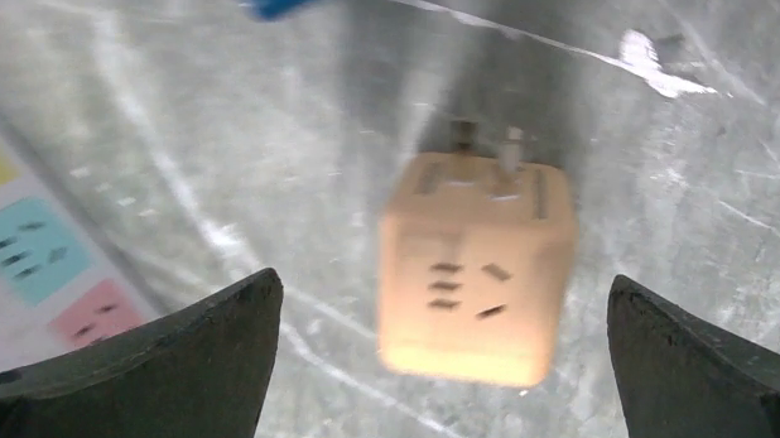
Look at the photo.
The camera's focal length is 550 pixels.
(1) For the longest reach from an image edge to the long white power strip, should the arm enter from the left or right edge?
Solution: right
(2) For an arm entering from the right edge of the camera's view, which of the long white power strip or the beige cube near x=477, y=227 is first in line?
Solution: the beige cube
